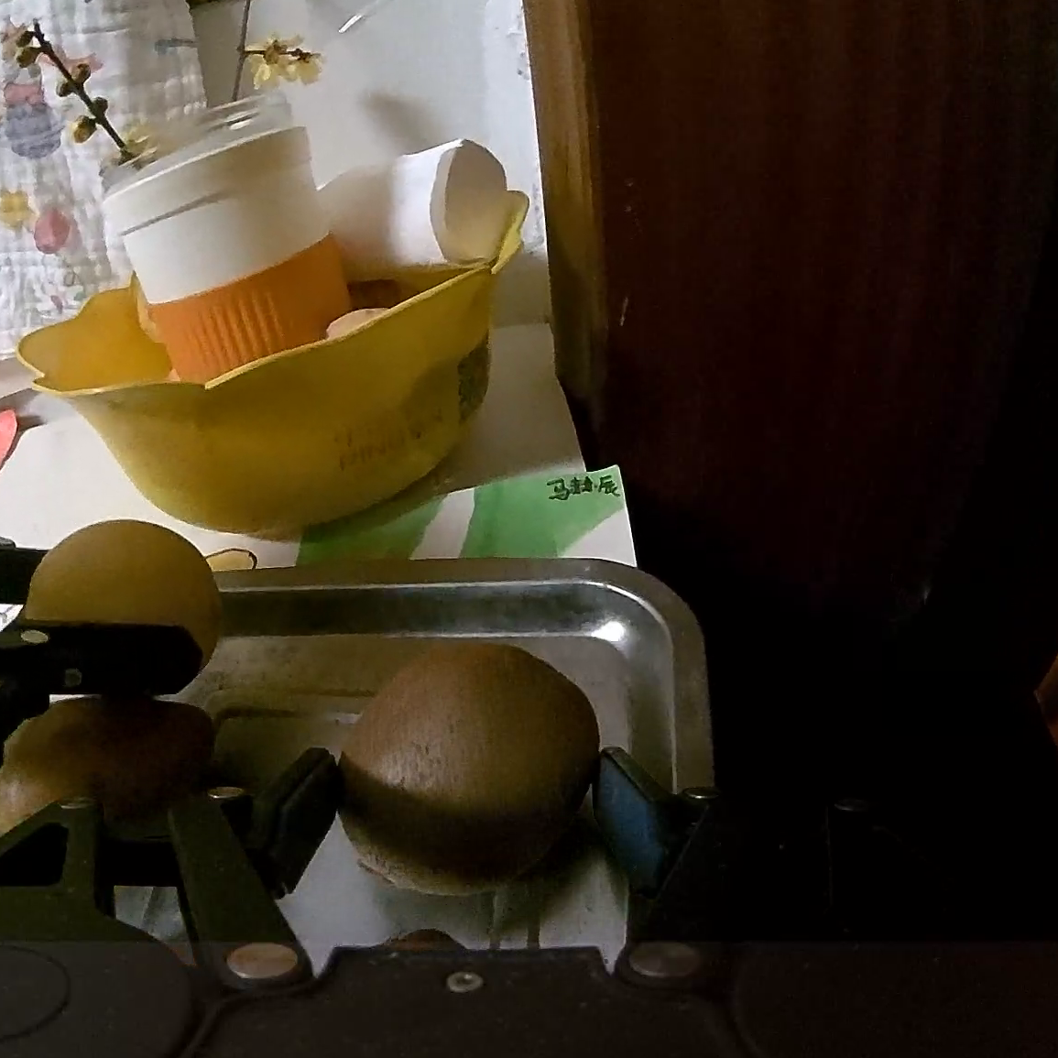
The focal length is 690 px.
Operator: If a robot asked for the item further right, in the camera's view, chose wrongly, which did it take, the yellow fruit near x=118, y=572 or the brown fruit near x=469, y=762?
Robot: the yellow fruit
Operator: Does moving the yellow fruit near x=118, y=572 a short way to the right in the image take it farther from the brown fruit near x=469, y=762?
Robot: no
